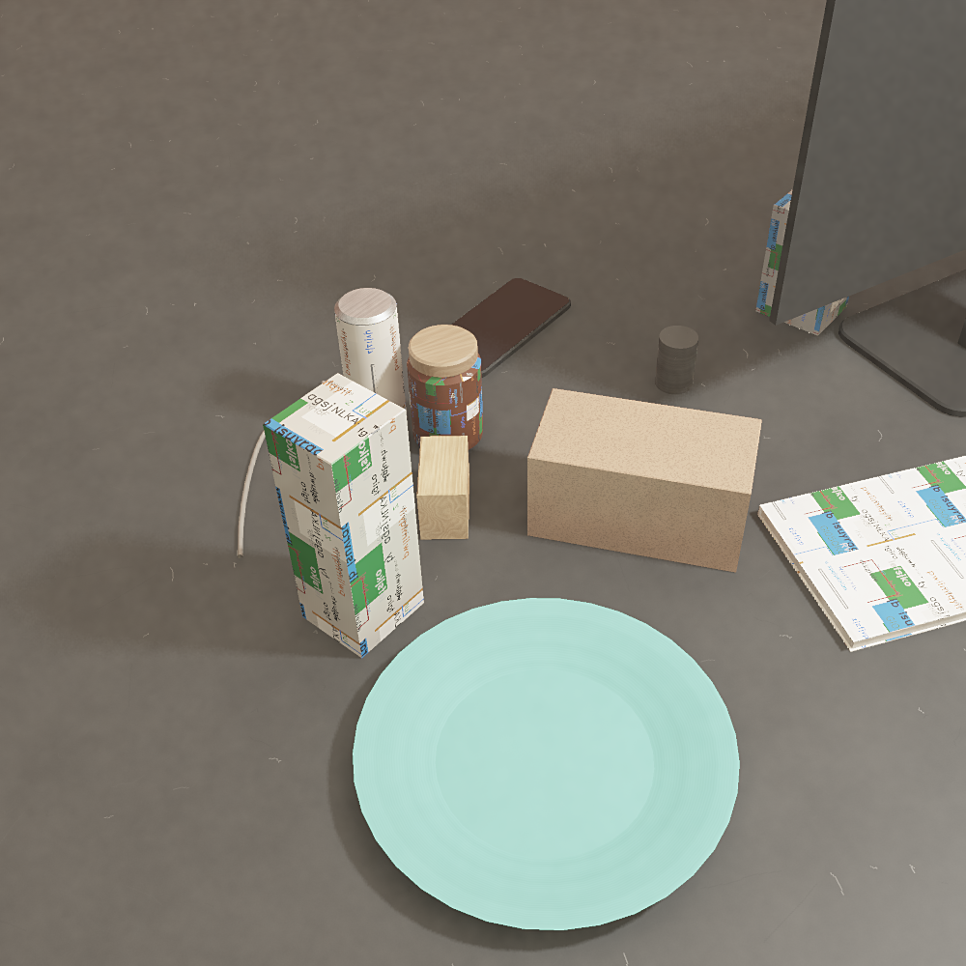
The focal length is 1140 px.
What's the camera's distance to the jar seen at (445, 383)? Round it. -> 96 cm
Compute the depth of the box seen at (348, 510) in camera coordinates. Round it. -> 76 cm
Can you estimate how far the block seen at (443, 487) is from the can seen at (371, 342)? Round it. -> 15 cm
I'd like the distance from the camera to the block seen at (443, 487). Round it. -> 92 cm
